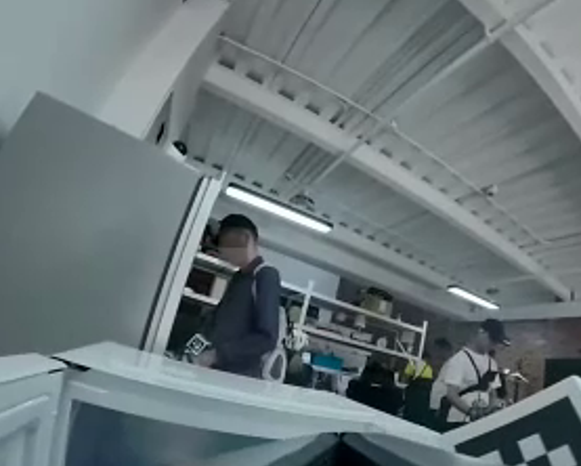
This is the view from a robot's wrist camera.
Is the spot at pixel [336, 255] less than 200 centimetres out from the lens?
No.
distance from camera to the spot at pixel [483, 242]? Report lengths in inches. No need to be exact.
That's 116 inches.
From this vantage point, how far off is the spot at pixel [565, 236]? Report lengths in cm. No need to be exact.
The depth is 260 centimetres.
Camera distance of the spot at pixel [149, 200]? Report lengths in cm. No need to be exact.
It's 77 centimetres away.
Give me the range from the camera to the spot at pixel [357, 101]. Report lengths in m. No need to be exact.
I'd estimate 2.23 metres.
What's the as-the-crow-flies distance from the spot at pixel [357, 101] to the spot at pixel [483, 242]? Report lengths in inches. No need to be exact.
roughly 78 inches
